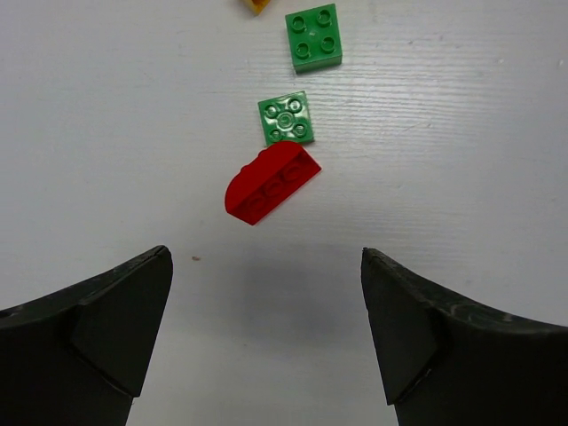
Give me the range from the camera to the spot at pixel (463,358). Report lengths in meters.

0.066 meters

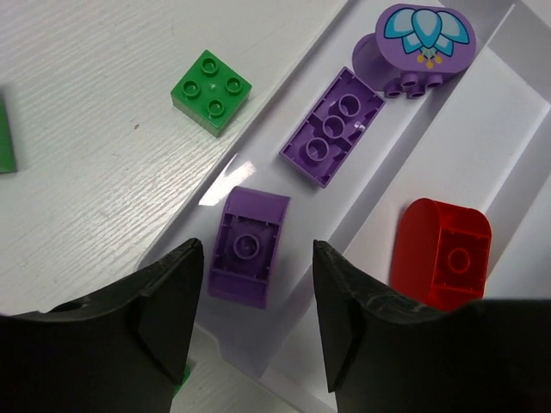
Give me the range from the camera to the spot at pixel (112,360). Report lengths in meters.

0.063 meters

